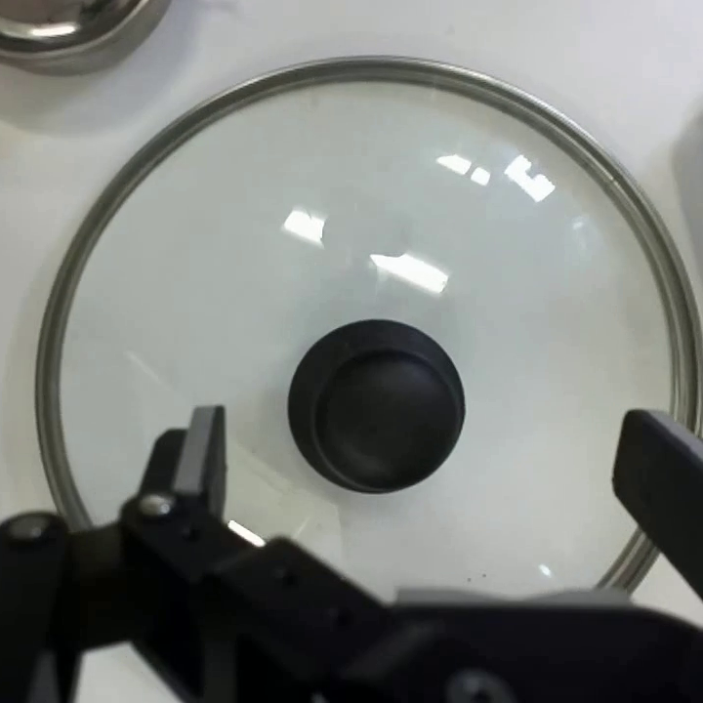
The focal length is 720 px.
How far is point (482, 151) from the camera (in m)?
0.276
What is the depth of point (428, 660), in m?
0.076
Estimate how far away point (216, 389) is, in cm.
28.5
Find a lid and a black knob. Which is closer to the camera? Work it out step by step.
Lid: at (372, 267), depth ≈ 28.1 cm
Black knob: at (376, 398), depth ≈ 23.8 cm
Comparison: 23.8 < 28.1
Closer to the camera: black knob
